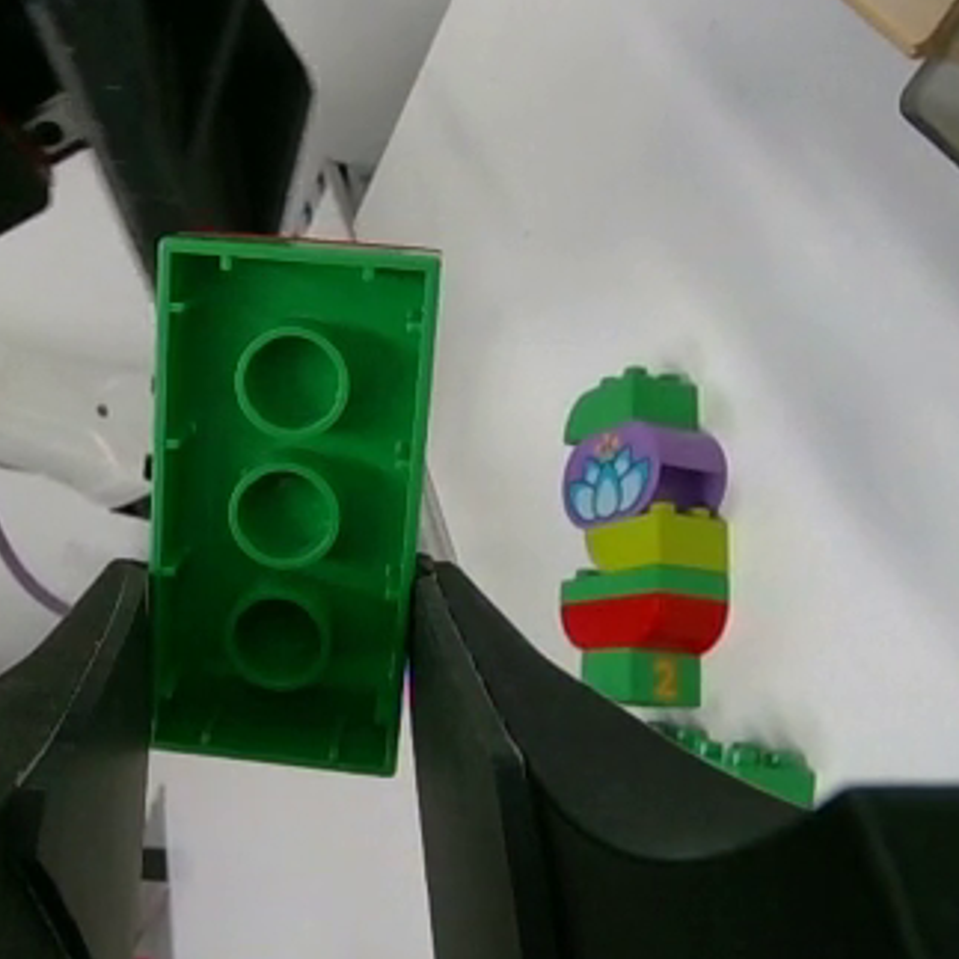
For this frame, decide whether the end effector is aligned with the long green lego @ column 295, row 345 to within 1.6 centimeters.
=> no
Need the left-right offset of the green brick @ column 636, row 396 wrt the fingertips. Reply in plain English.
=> 13.3 centimeters to the right to line up with the green brick @ column 636, row 396.
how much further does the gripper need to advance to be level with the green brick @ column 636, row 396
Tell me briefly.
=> 21.9 centimeters in the pointing direction.
